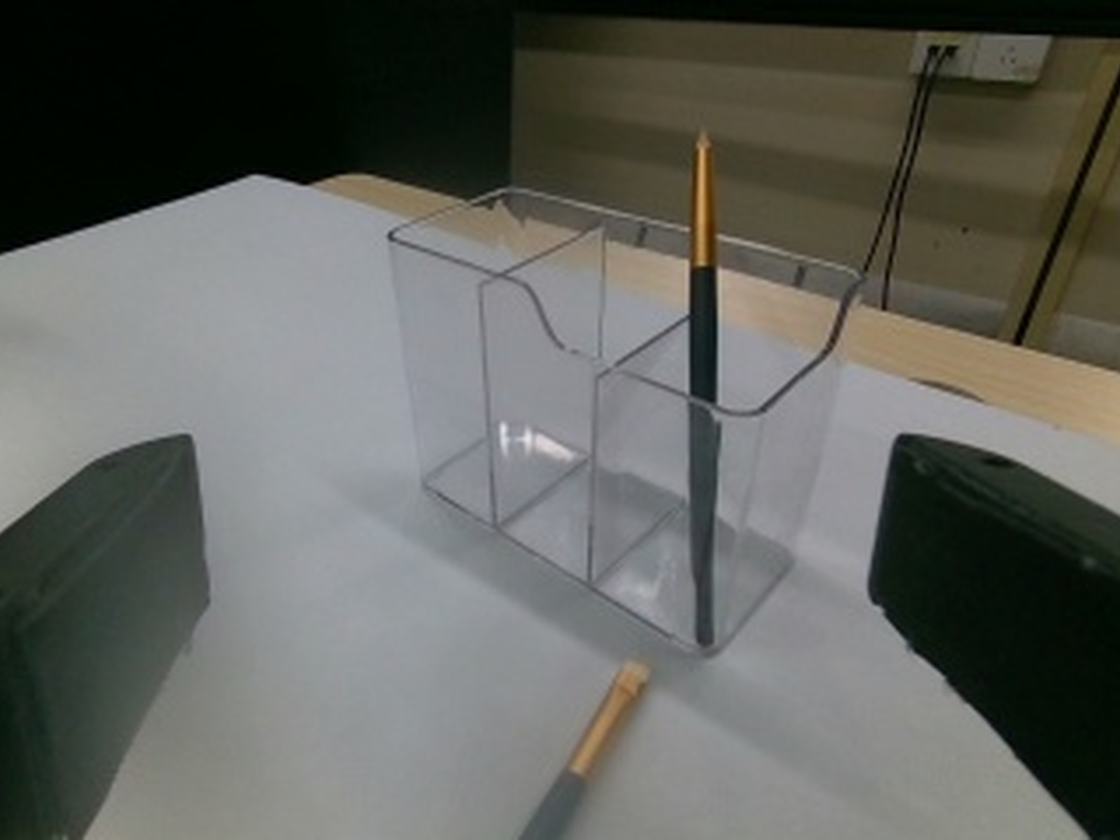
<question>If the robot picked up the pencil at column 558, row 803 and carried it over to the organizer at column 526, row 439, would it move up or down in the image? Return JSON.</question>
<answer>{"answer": "up"}</answer>
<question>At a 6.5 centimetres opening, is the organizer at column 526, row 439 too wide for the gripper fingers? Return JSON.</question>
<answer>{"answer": true}</answer>
